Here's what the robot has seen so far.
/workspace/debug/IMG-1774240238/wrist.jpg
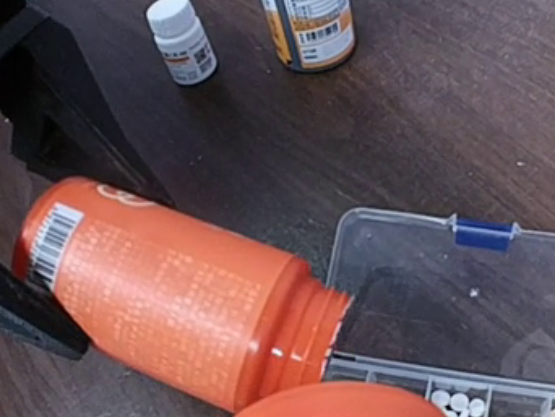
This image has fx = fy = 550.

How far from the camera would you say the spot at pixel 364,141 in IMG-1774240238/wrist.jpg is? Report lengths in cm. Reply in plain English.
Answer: Maybe 30.8 cm.
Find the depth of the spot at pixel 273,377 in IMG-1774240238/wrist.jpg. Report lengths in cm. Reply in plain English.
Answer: Looks like 14.5 cm.
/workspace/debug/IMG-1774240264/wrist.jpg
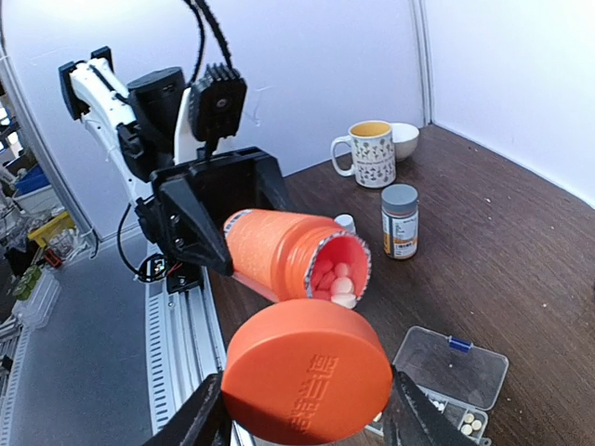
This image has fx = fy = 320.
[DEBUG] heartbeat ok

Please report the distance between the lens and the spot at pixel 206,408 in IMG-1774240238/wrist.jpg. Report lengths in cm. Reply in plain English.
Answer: Roughly 24.2 cm.
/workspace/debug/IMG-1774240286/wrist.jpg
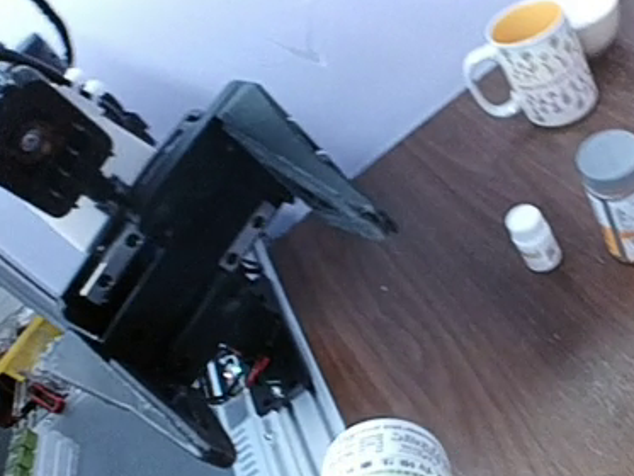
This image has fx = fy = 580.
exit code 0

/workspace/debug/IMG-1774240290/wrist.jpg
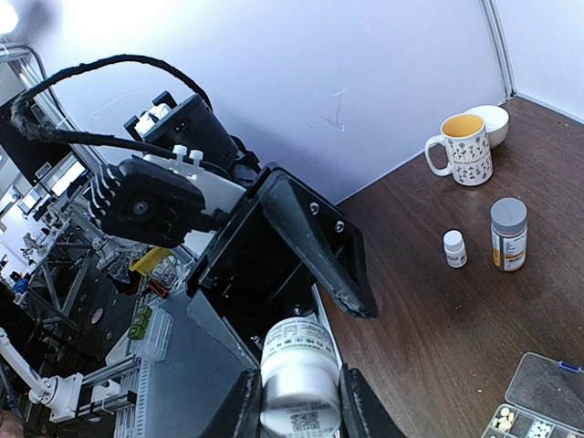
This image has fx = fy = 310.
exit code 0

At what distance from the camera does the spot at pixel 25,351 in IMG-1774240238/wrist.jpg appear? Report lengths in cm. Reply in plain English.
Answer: The camera is 28.4 cm from the spot at pixel 25,351 in IMG-1774240238/wrist.jpg.
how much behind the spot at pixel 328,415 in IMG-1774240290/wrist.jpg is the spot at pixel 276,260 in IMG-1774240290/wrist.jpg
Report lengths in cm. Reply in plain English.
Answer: 11.0 cm more distance.
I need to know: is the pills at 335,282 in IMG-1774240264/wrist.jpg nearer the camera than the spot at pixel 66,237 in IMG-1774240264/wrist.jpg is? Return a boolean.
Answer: True
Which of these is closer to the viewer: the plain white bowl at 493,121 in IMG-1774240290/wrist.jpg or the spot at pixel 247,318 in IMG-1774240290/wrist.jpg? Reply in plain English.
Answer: I'd say the spot at pixel 247,318 in IMG-1774240290/wrist.jpg.
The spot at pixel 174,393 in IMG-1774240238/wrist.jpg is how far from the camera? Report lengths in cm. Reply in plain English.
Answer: It's about 25.0 cm away.
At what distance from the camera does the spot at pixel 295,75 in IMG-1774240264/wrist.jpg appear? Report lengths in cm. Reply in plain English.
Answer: Close to 70.2 cm.
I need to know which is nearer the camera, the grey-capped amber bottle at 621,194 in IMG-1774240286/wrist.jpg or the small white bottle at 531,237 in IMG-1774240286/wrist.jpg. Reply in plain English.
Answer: The nearer one is the grey-capped amber bottle.
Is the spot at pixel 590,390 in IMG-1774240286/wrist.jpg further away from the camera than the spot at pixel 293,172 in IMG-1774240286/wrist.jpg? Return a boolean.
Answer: True
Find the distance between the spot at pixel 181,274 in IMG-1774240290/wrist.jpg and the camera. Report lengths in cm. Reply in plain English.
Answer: Close to 82.5 cm.
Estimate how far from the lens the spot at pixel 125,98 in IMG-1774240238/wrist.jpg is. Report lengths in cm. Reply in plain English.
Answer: It's 38.7 cm away.
